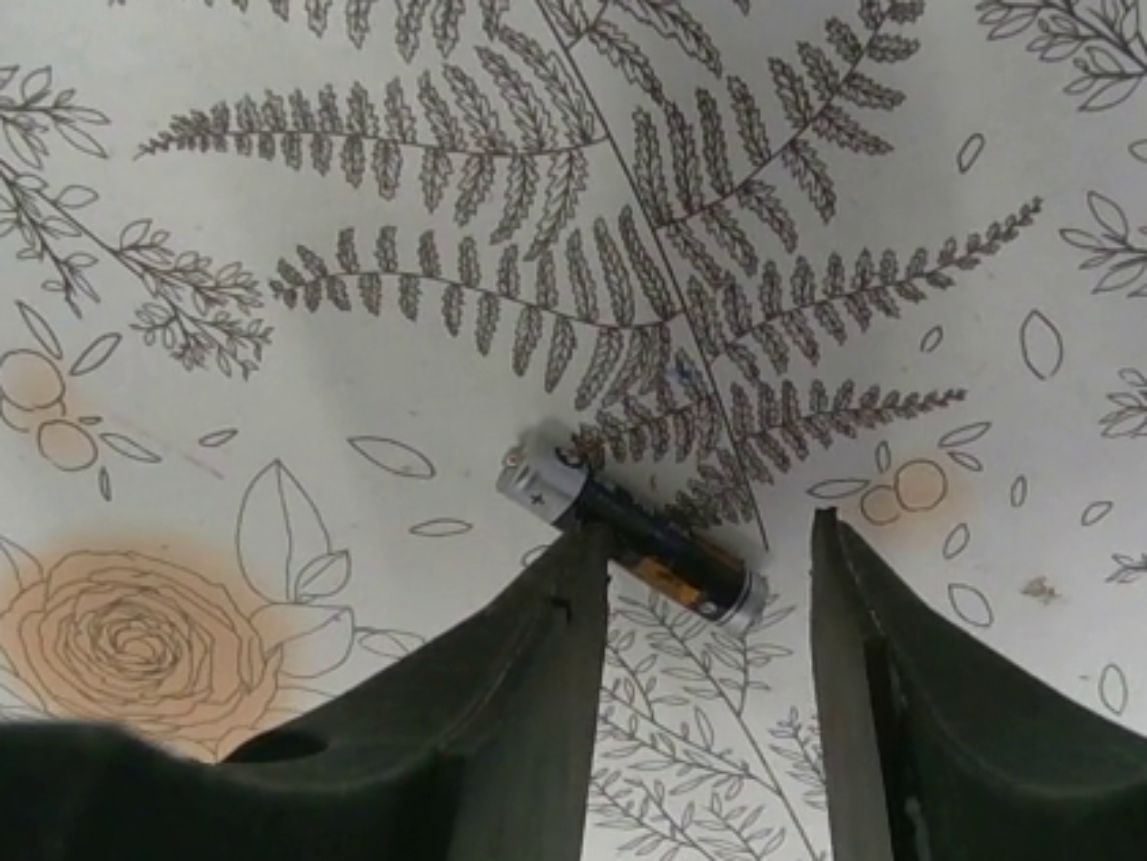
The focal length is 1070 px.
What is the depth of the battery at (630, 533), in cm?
16.4
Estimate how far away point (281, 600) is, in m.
0.16
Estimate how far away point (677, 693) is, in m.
0.17
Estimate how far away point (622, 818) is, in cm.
18.8
